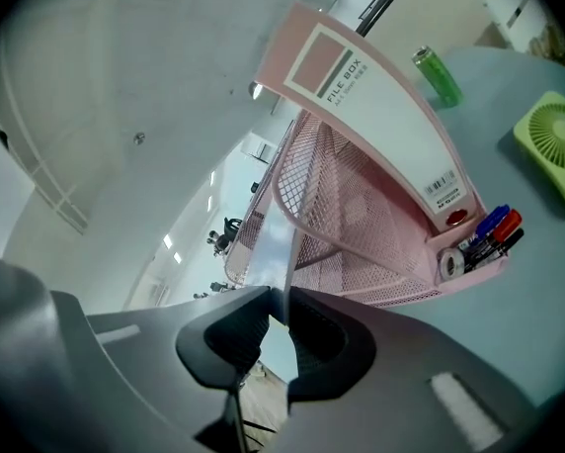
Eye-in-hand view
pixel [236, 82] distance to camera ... 3.03 m.
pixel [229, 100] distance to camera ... 3.34 m.
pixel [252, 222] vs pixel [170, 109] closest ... Pixel [252, 222].
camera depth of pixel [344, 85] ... 0.06 m.
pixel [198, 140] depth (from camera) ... 2.77 m.
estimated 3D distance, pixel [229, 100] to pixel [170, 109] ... 2.04 m.
